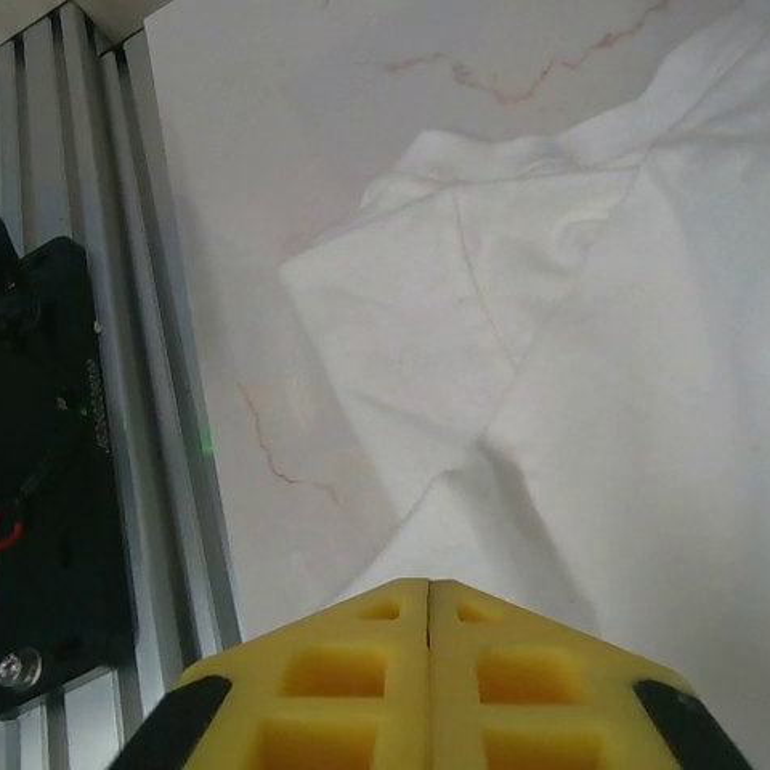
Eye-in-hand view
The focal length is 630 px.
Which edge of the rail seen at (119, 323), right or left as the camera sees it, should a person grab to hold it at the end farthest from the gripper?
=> left
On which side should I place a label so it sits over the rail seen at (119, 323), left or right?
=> left
